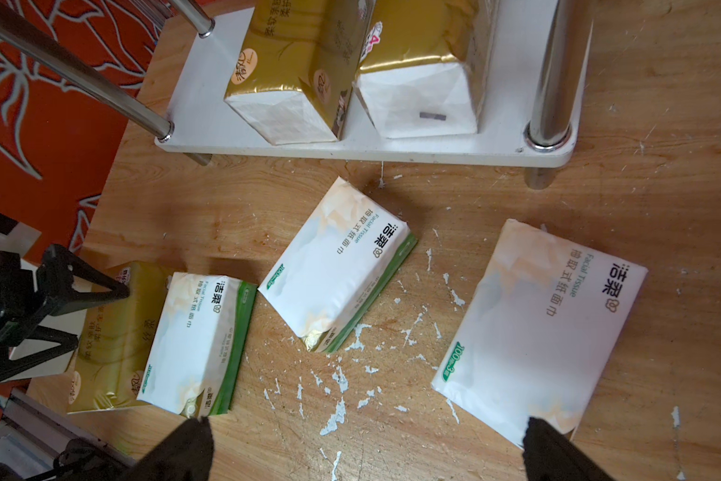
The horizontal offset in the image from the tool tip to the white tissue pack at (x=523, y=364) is 9.9 cm right.
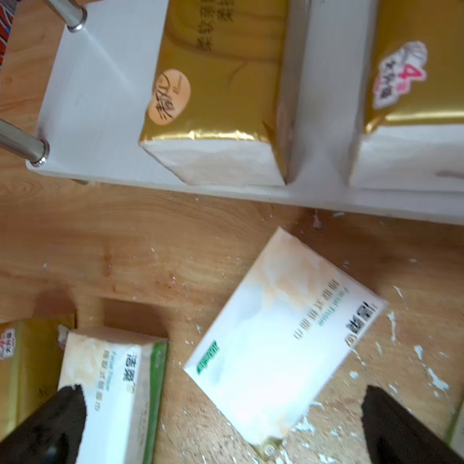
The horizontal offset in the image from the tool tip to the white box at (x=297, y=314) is 5.0 cm right.
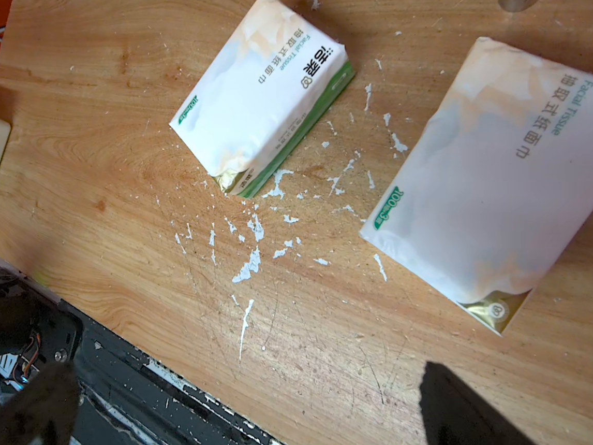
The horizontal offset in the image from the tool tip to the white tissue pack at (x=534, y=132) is 14.8 cm right.
